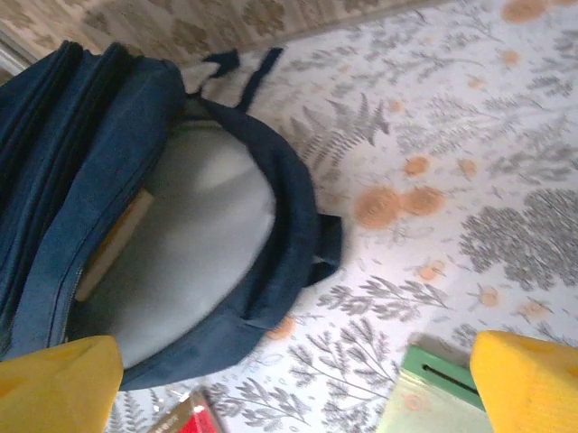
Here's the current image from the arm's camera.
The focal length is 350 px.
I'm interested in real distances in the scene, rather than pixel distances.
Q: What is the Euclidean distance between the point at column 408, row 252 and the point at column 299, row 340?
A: 4.8 in or so.
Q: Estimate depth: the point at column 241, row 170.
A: The camera is 12.1 in from the point at column 241, row 170.
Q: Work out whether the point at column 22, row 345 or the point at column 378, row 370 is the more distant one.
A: The point at column 378, row 370, I'd say.
